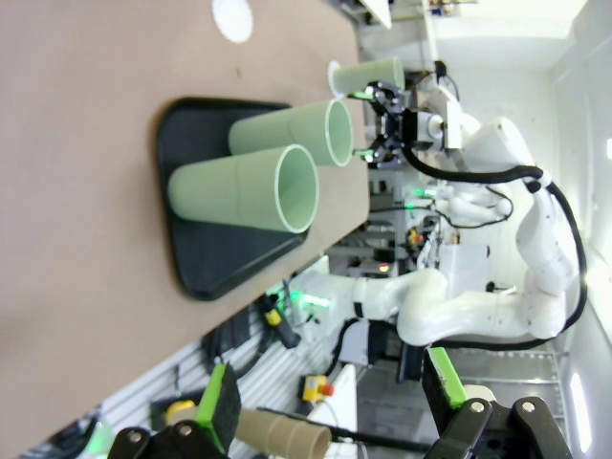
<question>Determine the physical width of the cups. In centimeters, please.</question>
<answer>7.2 centimetres</answer>
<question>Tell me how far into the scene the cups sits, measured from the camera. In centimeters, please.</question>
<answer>32.0 centimetres</answer>
